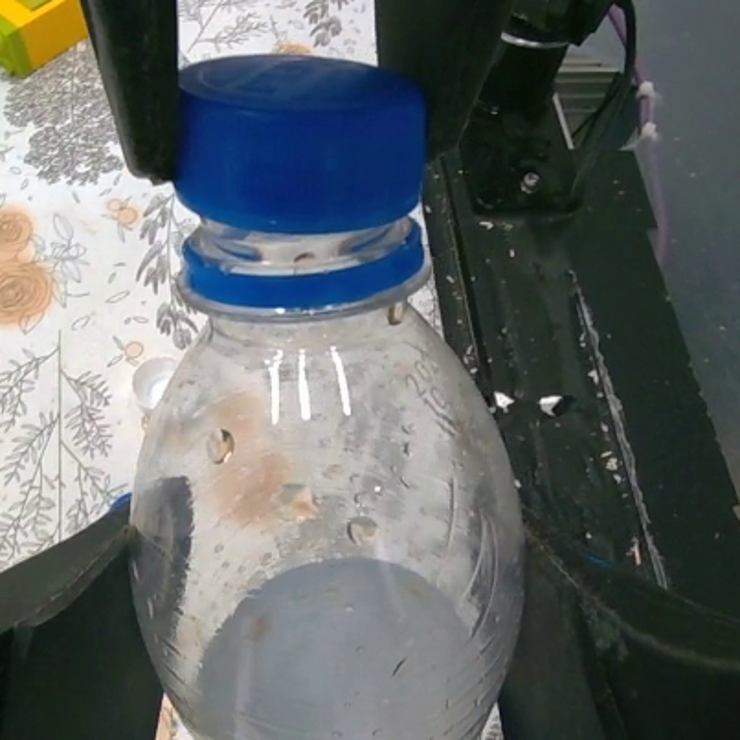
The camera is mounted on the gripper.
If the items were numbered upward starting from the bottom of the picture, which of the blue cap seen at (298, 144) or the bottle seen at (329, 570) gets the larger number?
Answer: the blue cap
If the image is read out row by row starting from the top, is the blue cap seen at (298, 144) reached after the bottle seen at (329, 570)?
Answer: no
